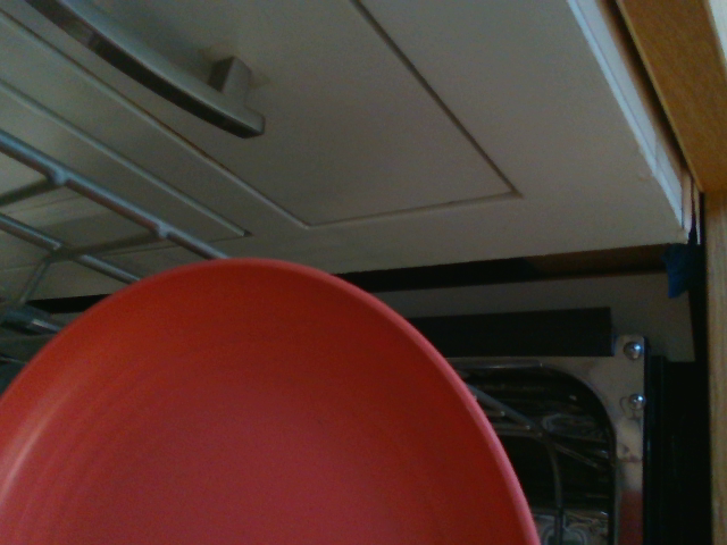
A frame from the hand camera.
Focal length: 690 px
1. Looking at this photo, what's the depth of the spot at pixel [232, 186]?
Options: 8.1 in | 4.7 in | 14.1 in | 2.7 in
14.1 in
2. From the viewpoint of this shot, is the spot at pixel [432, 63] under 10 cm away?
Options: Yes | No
No
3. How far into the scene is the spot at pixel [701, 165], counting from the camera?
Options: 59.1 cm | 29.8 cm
29.8 cm
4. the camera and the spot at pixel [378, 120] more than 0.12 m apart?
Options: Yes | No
Yes
